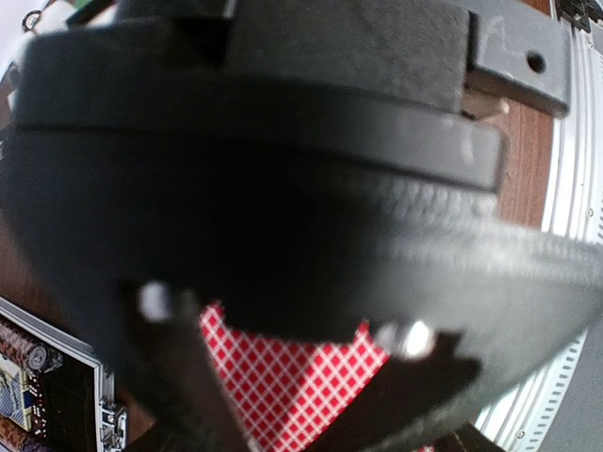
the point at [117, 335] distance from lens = 0.041 metres
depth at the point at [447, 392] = 0.050 metres
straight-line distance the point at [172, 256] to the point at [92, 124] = 0.020 metres
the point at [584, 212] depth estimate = 0.277 metres
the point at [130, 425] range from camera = 0.253 metres
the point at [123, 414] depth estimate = 0.244 metres
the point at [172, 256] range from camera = 0.037 metres
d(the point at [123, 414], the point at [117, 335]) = 0.303 metres
